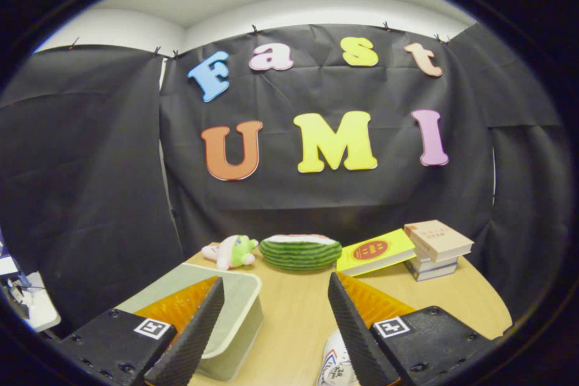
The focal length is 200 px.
(1) Next: overall length of the watermelon-slice cushion.
(A) 1.9 inches
(B) 6.2 inches
(C) 3.5 inches
(D) 11.0 inches
Solution: D
(2) Estimate the camera's range to the yellow book.
(A) 5.3 inches
(B) 8.7 inches
(C) 23.2 inches
(D) 14.2 inches
Solution: C
(3) The watermelon-slice cushion located at (300, 251) to the yellow book located at (375, 251), how far?
(A) 24.1 inches
(B) 37.3 inches
(C) 10.0 inches
(D) 15.5 inches
Solution: C
(4) What is the depth value of the watermelon-slice cushion?
(A) 24.5 inches
(B) 66.8 inches
(C) 40.5 inches
(D) 14.9 inches
Solution: A
